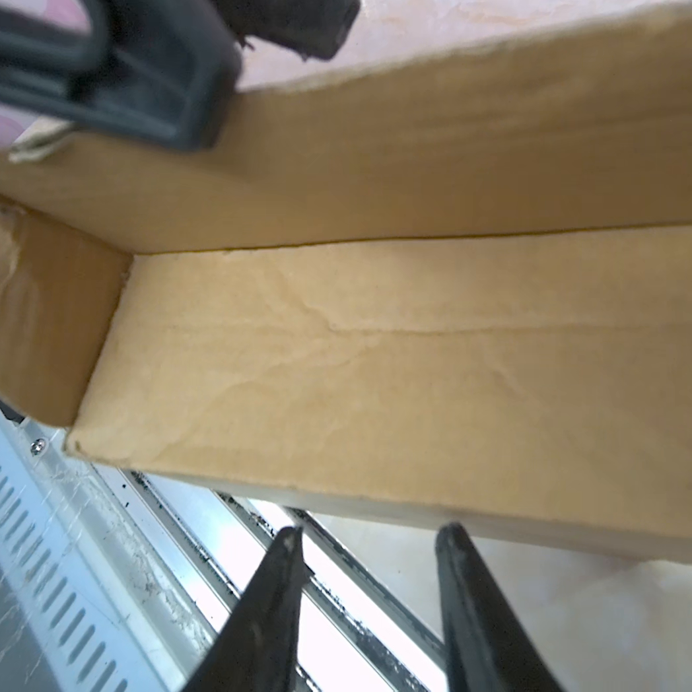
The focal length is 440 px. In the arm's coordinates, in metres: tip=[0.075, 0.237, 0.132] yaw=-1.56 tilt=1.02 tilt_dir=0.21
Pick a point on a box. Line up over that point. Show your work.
Box: at (196, 305)
Where the gripper would land: (452, 565)
Gap right in the image ≈ -0.035 m
Gap up in the image ≈ 0.047 m
Image right, in the arm's axes = (cos(yaw), sin(yaw)) = (cos(-1.56), sin(-1.56)) = (0.011, -1.000)
Image up, in the arm's axes = (-sin(yaw), cos(yaw)) = (1.000, 0.011)
Move = gap right × image right + gap up × image up = -0.035 × (0.011, -1.000) + 0.047 × (1.000, 0.011) = (0.047, 0.036) m
Target = tip + move = (0.075, 0.237) + (0.047, 0.036) = (0.122, 0.273) m
Distance to move = √(0.047² + 0.036²) = 0.059 m
Lined up before the move (within 0.02 m)? 0.059 ≥ 0.02, so no
